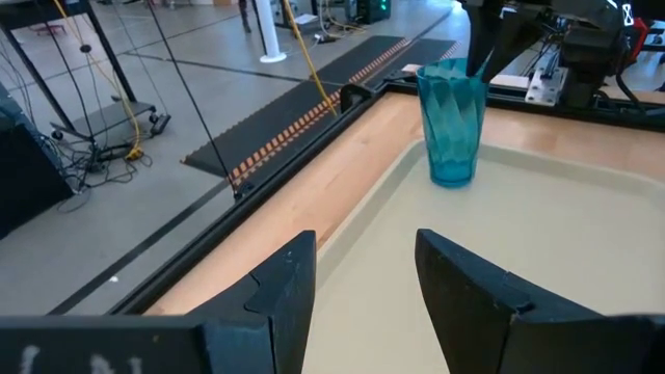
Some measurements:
<question>What's the left-right, up-down, front-back correction to get the jaws on the cup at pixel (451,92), in centimeters?</question>
<answer>12.4 centimetres to the right, then 2.9 centimetres up, then 30.9 centimetres forward.</answer>
<question>Give the straight-line distance between the tray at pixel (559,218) and the tool tip. In centimeters, please.</question>
<answer>40.9 centimetres.</answer>
